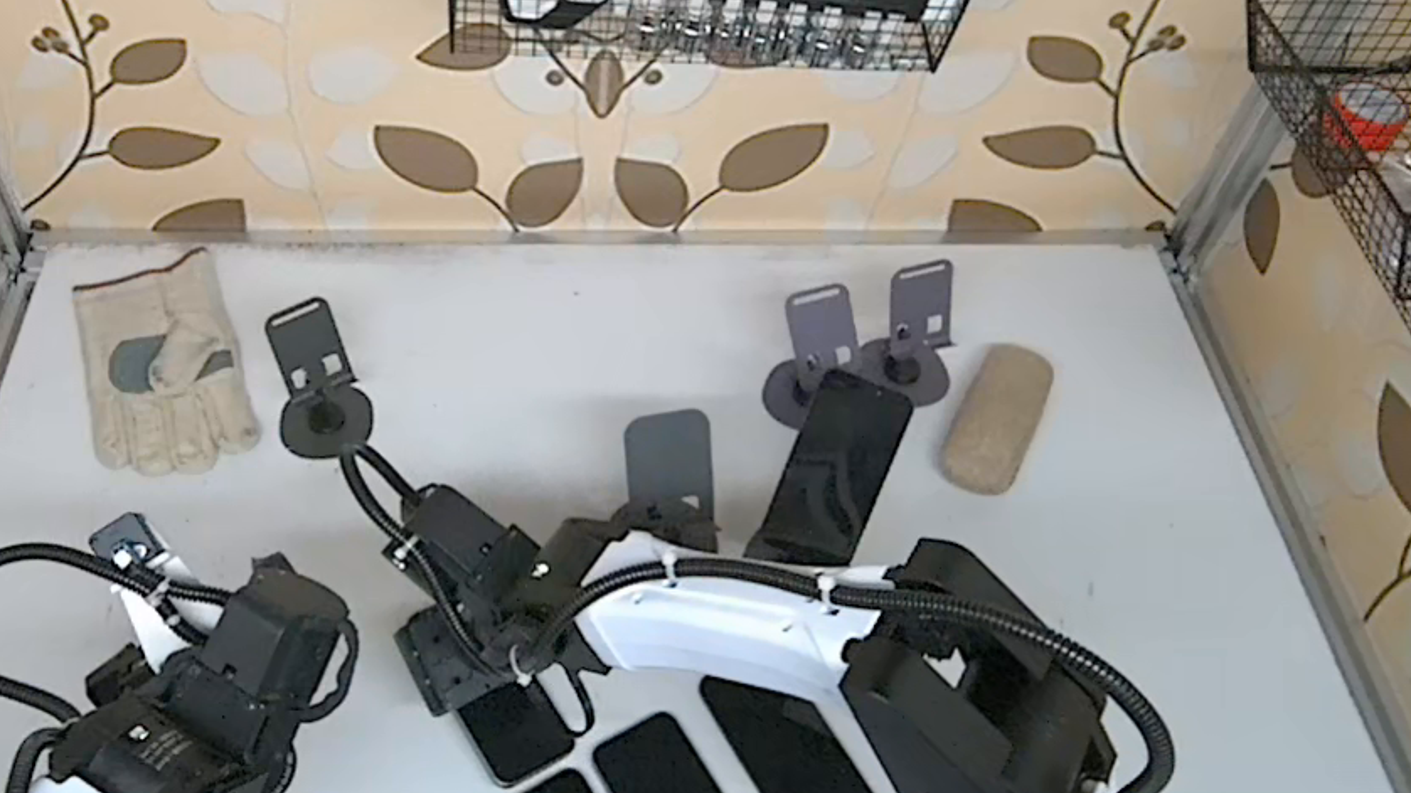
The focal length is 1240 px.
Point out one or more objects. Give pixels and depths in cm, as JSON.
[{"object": "phone with green case", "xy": [654, 771], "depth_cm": 88.9}, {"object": "dark grey back stand", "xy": [327, 413], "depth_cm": 109.7}, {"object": "beige work glove", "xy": [159, 349], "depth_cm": 112.7}]
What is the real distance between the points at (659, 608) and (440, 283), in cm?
63.2
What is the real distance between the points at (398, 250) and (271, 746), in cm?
66.0
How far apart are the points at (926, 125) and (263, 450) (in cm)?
67.7
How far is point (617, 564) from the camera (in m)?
0.676
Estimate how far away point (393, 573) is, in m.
0.773
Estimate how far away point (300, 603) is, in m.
0.639
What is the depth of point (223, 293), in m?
1.194
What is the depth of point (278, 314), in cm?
101.2
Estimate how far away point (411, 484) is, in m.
0.843
